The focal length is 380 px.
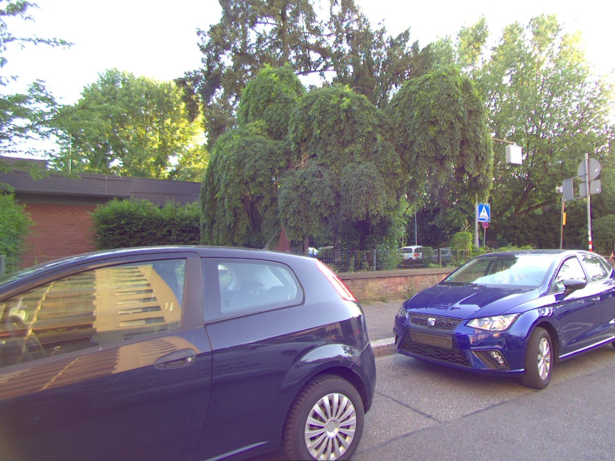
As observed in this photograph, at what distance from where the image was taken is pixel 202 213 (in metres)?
10.9

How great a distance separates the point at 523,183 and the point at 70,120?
34.7m

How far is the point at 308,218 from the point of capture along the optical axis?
8944 millimetres

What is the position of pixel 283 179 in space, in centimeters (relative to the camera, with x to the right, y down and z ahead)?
(-58, -121, 930)

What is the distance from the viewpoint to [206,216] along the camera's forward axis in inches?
422

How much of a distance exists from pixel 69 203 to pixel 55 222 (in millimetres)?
824

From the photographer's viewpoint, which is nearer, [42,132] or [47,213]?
[42,132]

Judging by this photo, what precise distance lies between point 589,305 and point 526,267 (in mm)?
1979

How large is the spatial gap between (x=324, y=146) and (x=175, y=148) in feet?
128

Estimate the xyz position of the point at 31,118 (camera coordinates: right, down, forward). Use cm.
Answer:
(-599, -233, 843)

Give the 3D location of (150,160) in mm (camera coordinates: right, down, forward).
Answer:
(-17630, -7553, 43255)

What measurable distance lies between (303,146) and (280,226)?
207cm

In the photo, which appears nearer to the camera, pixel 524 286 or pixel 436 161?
pixel 524 286

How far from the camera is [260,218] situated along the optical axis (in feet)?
32.1

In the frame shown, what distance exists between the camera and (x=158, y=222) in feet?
45.8

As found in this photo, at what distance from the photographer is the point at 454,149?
8.73 m

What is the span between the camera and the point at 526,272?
249 inches

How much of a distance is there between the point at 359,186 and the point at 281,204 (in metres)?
1.85

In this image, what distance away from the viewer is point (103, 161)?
143ft

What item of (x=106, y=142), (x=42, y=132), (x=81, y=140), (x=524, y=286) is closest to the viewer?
(x=524, y=286)

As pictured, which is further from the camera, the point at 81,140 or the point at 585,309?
the point at 81,140

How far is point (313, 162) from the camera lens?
360 inches

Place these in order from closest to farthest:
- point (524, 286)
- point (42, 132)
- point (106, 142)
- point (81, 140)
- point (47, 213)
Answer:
point (524, 286) → point (42, 132) → point (47, 213) → point (81, 140) → point (106, 142)
